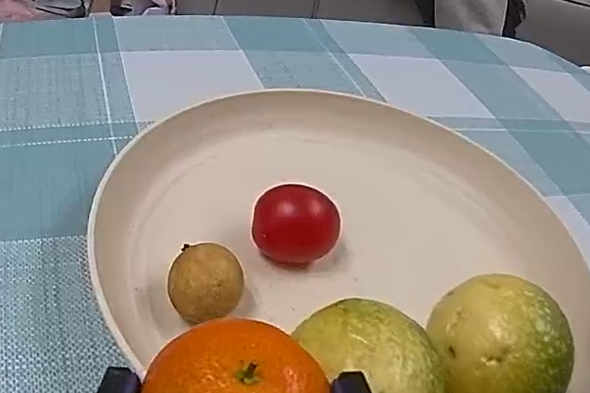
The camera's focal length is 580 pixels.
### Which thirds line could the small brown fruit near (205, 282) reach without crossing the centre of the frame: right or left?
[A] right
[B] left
[B] left

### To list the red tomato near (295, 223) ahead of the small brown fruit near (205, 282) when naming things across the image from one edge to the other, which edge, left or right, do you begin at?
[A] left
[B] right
[B] right

